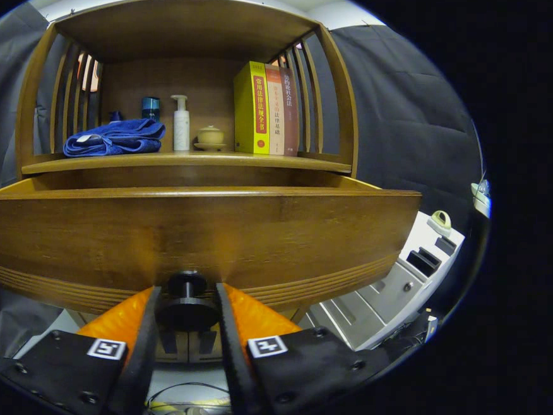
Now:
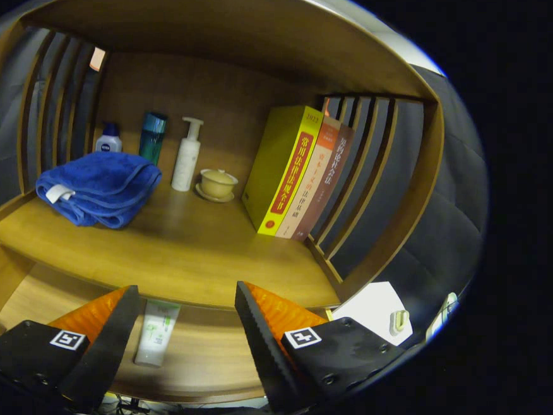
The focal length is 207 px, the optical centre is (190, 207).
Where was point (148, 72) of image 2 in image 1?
[135, 73]
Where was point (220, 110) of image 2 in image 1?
[196, 88]
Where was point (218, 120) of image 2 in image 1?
[198, 95]
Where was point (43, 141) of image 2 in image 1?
[69, 116]
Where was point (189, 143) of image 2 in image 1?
[180, 112]
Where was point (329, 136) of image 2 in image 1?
[274, 75]
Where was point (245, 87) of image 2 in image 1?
[209, 70]
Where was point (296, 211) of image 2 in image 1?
[276, 129]
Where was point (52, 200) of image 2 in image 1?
[82, 141]
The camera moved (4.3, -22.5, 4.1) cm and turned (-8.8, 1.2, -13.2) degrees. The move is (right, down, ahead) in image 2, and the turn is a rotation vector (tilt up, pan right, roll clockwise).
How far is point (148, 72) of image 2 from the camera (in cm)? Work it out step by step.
Match in image 1: (135, 73)
Lens distortion: too large to triangulate
Depth by eye ≈ 39.8 cm
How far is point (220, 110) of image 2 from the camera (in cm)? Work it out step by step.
Match in image 1: (196, 88)
Lens distortion: too large to triangulate
Depth by eye ≈ 44.1 cm
